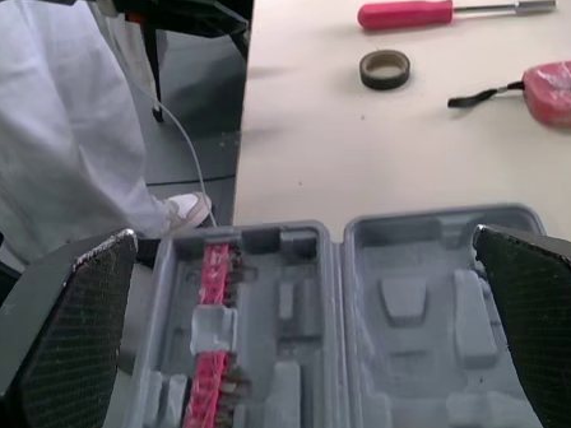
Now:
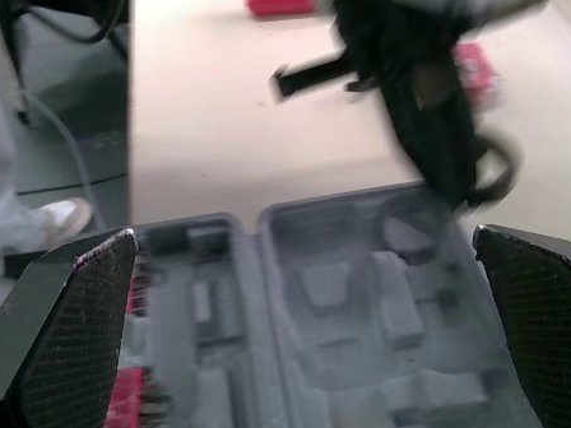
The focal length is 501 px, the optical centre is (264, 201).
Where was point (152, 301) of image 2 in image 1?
[241, 295]
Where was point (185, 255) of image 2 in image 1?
[276, 256]
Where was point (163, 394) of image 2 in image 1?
[244, 377]
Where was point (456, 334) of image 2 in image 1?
hidden
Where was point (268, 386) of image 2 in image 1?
[336, 384]
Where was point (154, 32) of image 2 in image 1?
[270, 45]
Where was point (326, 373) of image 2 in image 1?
[394, 381]
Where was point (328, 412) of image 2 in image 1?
[390, 416]
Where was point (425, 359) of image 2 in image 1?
[495, 381]
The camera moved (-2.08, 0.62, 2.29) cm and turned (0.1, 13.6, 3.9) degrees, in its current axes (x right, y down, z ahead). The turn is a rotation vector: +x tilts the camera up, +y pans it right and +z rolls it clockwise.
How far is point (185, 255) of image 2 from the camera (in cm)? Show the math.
Same point in image 1: (276, 256)
Lens distortion: small
With the camera's turn undone = (276, 256) rotated by (-0.1, -13.6, -3.9) degrees = (159, 261)
Shift in x = 159 - 185 = -26 px
Pixels from centre = 159 - 264 = -105 px
Depth = (focal length * move right - pixels from centre * move ahead) / shift = (501 * (-2.08) - (-105) * 2.29) / (-26) = (-1042.08 - (-240.45)) / (-26) = -801.63 / (-26) = 30.8 cm
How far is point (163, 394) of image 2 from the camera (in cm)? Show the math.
Same point in image 1: (244, 377)
Lens distortion: small
With the camera's turn undone = (244, 377) rotated by (-0.1, -13.6, -3.9) degrees = (134, 389)
Shift in x = 134 - 163 = -29 px
Pixels from centre = 134 - 264 = -130 px
Depth = (focal length * move right - pixels from centre * move ahead) / shift = (501 * (-2.08) - (-130) * 2.29) / (-29) = (-1042.08 - (-297.7)) / (-29) = -744.38 / (-29) = 25.7 cm
